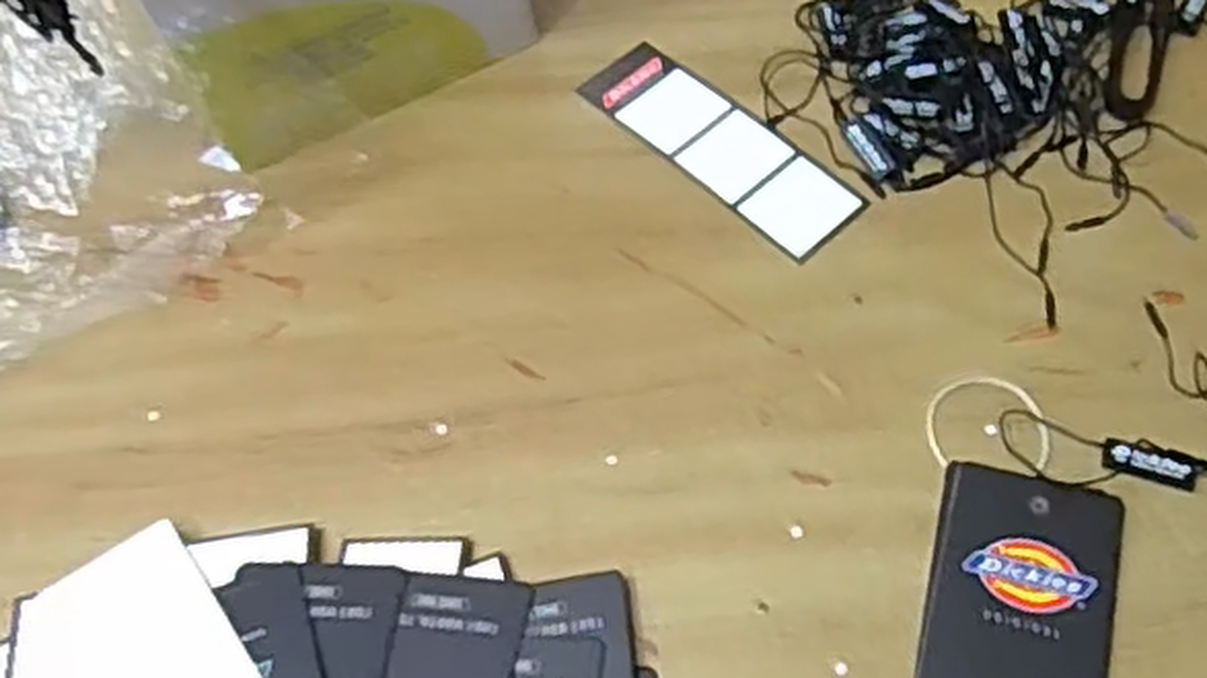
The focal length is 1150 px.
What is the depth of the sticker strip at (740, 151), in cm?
43.1
